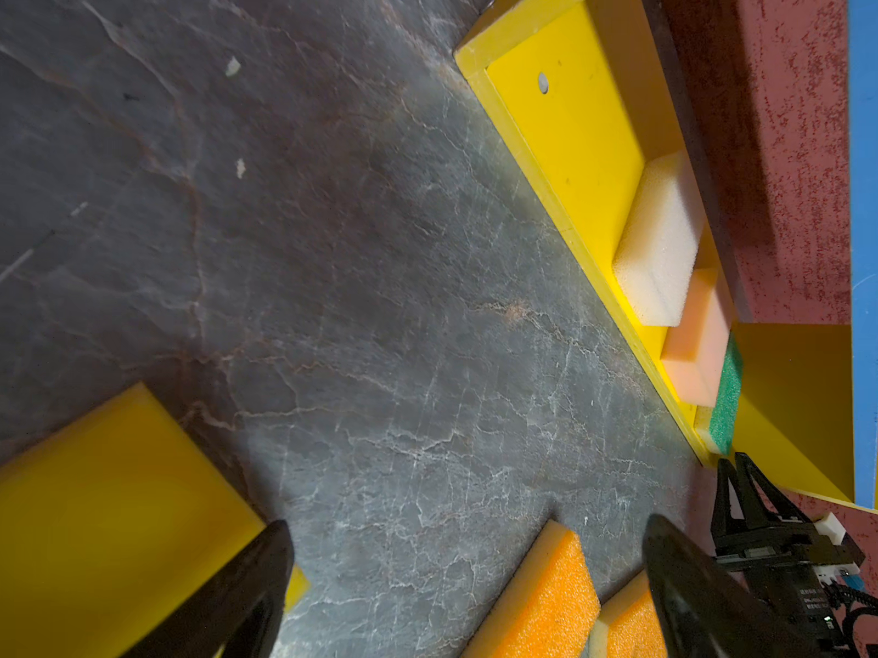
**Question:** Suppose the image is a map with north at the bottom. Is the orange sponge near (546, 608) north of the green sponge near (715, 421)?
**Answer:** Yes.

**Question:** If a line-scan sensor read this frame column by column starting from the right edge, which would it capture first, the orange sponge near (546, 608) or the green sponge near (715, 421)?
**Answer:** The green sponge.

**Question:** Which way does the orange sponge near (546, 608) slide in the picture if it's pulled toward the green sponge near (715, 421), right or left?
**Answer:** Right.

